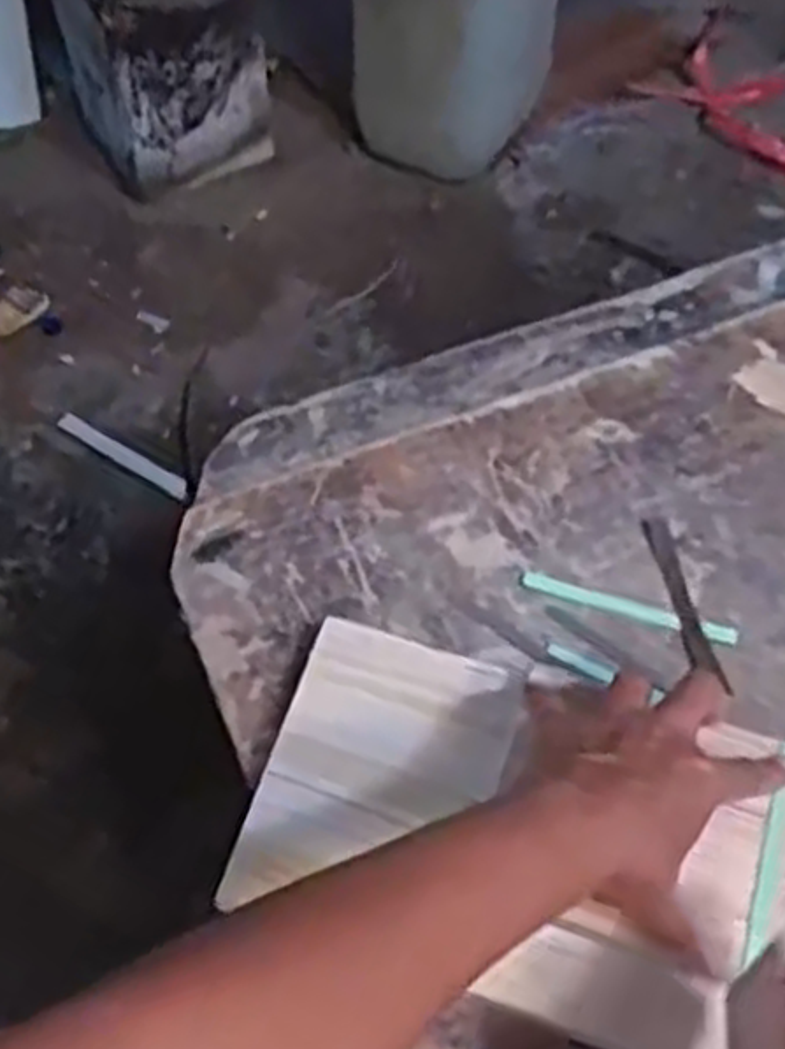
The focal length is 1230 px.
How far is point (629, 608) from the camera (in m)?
0.612
